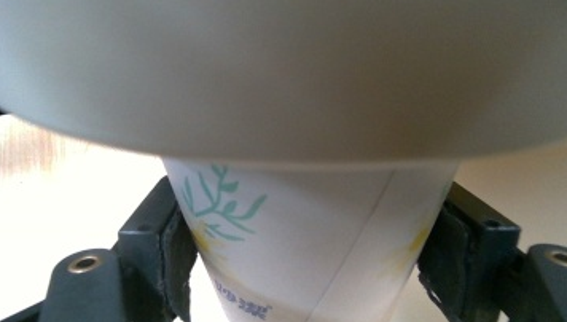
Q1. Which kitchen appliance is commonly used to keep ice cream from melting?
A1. A freezer

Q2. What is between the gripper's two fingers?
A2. A white printed paper cup

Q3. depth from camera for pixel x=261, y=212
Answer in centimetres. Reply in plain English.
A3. Looking through the camera, pixel x=261, y=212 is about 5.7 centimetres away.

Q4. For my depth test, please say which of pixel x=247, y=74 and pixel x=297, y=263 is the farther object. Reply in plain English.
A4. Between pixel x=247, y=74 and pixel x=297, y=263, the more distant from the lens is pixel x=297, y=263.

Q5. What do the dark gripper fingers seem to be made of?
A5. Black plastic or rubber

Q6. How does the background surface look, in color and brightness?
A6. Pale beige, very bright in places

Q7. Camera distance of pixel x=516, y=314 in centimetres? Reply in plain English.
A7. The camera's distance to pixel x=516, y=314 comes out to 6.7 centimetres.

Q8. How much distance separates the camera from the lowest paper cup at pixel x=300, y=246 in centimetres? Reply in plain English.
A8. From the look of it, the lowest paper cup at pixel x=300, y=246 is 6.1 centimetres from the camera.

